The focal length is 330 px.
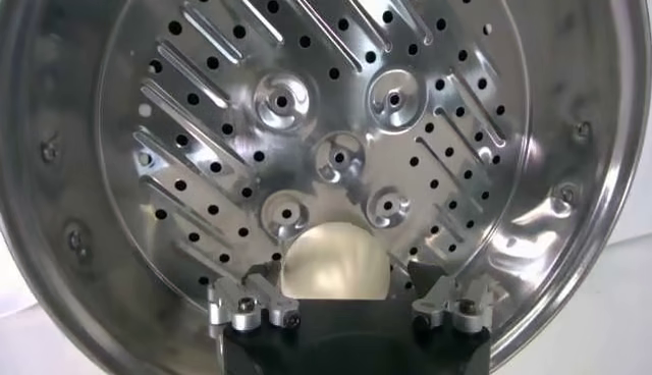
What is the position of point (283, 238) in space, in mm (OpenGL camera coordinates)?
(-32, -35, -232)

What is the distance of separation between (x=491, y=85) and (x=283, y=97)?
14.2 centimetres

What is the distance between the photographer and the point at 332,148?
0.720 feet

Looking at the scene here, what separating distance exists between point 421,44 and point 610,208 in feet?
0.481

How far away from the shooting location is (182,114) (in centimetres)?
19.5

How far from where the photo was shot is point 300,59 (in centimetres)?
19.7

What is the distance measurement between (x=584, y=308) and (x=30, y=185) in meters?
0.555

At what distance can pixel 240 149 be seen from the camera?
8.19 inches

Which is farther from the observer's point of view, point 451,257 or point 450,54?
point 451,257

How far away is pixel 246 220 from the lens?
0.731 feet

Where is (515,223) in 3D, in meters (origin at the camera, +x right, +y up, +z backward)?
(0.139, -0.026, -0.248)

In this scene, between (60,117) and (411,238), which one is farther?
(411,238)

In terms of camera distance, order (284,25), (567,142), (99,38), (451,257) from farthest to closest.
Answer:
(451,257) → (567,142) → (284,25) → (99,38)

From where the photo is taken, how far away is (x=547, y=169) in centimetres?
23.0

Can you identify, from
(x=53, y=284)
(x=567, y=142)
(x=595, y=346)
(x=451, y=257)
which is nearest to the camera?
(x=53, y=284)

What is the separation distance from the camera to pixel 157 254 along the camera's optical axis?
8.53 inches

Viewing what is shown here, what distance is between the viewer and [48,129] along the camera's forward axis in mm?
144

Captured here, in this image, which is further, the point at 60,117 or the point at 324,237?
the point at 324,237

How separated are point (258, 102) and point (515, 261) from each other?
0.678 ft

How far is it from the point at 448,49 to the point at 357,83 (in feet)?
0.210

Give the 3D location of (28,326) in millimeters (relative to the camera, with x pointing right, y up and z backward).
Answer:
(-324, -148, -356)

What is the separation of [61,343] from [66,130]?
0.341 metres

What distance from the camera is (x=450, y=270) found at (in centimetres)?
26.7
